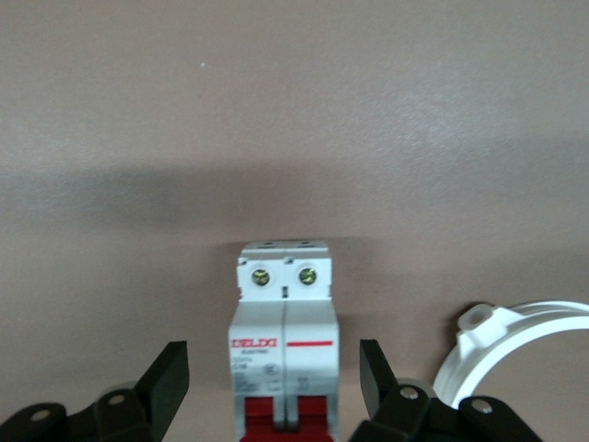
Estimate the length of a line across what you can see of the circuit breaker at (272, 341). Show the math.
Real span ≈ 3.6 cm
Opposite edges: (229, 341), (338, 341)
Apparent span = 338 - 229 = 109 px
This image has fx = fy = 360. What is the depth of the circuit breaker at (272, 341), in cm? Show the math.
Distance from the camera = focal length * real span / apparent span = 360 * 3.6 / 109 = 11.9 cm
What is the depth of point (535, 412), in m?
0.188
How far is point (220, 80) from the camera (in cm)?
16.2
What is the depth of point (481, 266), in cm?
17.6
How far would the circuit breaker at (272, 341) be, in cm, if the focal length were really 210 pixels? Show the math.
Distance from the camera = focal length * real span / apparent span = 210 * 3.6 / 109 = 6.9 cm
